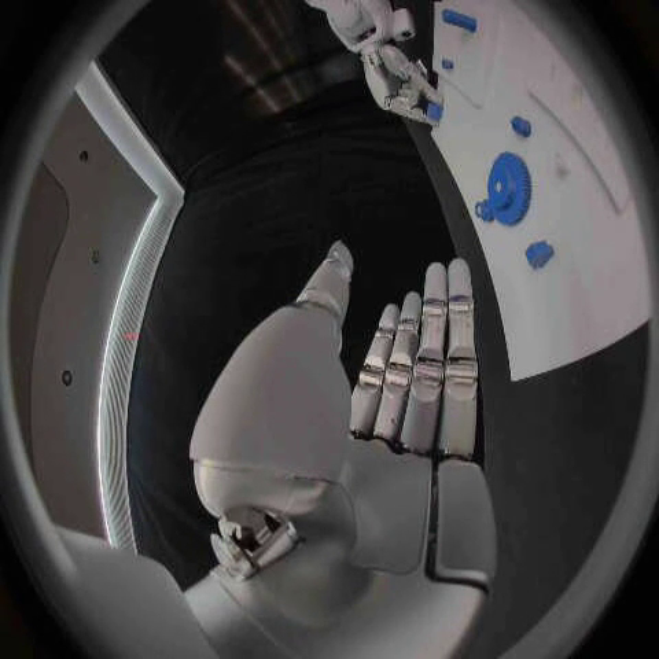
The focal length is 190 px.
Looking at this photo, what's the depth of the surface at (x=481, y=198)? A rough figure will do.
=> 172 mm
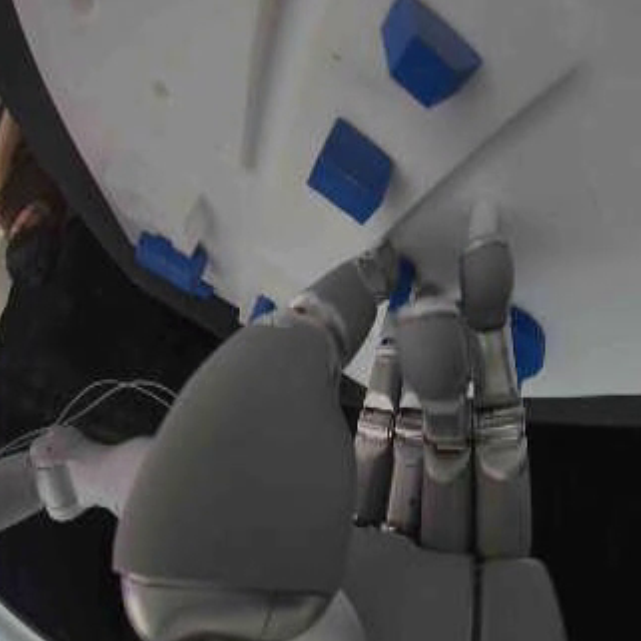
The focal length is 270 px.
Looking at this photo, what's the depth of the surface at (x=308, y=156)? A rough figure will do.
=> 101 mm
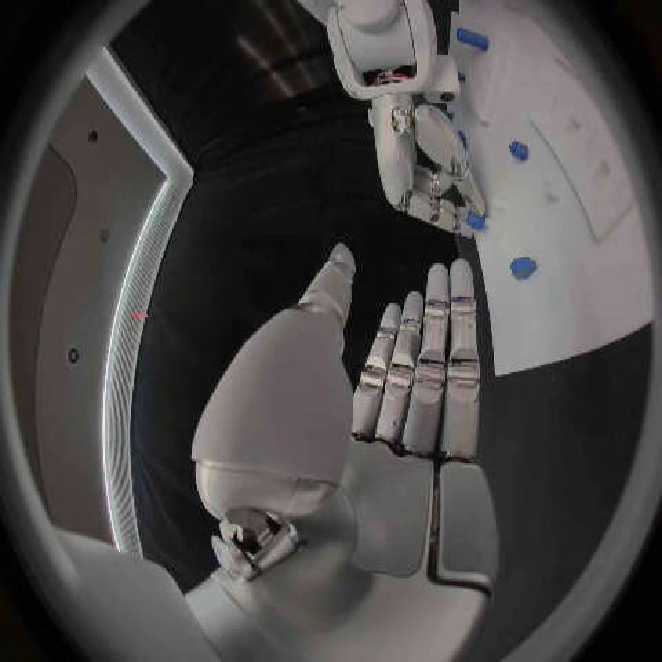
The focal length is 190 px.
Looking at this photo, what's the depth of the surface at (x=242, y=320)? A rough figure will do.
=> 751 mm
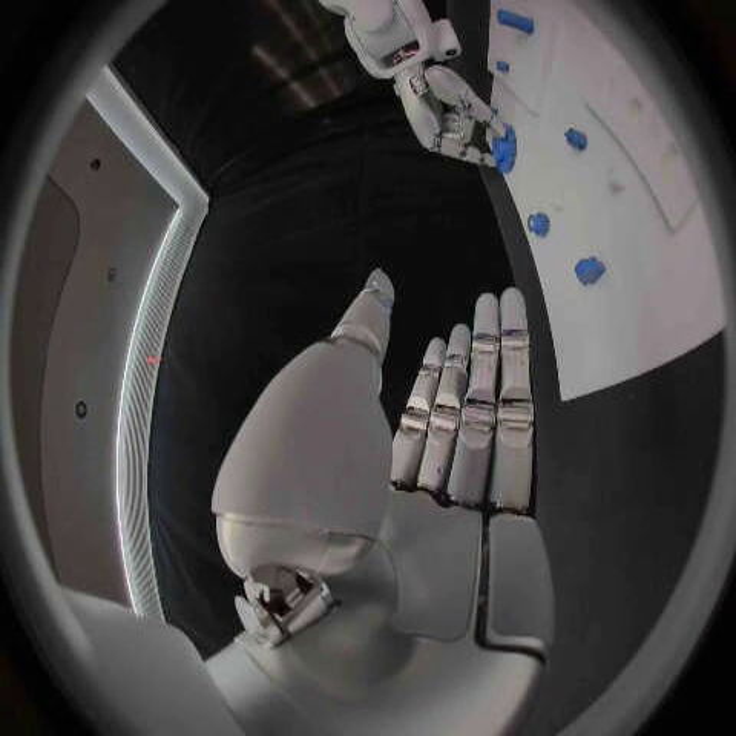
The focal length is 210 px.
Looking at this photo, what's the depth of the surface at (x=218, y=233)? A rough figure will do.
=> 1033 mm
